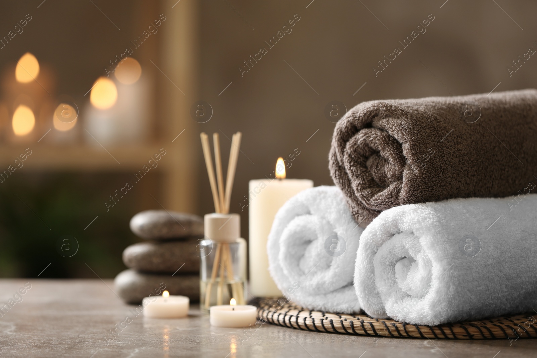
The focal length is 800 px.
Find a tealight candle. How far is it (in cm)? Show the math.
Position in the image: (233, 315)
Opposite edges: (210, 315), (256, 314)
Size in pixels = √((256 − 210)² + (315 − 314)²) = 46 px
Actual size ≈ 3.6 cm
Depth = focal length × actual size ÷ size in pixels = 800 × 3.6 ÷ 46 = 62.6 cm
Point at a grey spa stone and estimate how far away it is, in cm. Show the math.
Position in the image: (154, 285)
Opposite edges: (114, 284), (198, 285)
Size in pixels = √((198 − 114)² + (285 − 284)²) = 84 px
Actual size ≈ 7.8 cm
Depth = focal length × actual size ÷ size in pixels = 800 × 7.8 ÷ 84 = 74.3 cm
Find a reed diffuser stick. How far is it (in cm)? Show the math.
Position in the image: (222, 207)
Opposite edges: (217, 134), (221, 303)
Size in pixels = √((221 − 217)² + (303 − 134)²) = 169 px
Actual size ≈ 14.7 cm
Depth = focal length × actual size ÷ size in pixels = 800 × 14.7 ÷ 169 = 69.6 cm
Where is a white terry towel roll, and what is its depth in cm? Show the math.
Position in the image: (315, 250)
Opposite edges: (308, 189), (322, 309)
Size in pixels = √((322 − 308)² + (309 − 189)²) = 121 px
Actual size ≈ 9.5 cm
Depth = focal length × actual size ÷ size in pixels = 800 × 9.5 ÷ 121 = 62.8 cm
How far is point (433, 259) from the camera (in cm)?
55.7
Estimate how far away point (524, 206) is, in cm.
61.1
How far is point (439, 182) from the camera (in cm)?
57.5
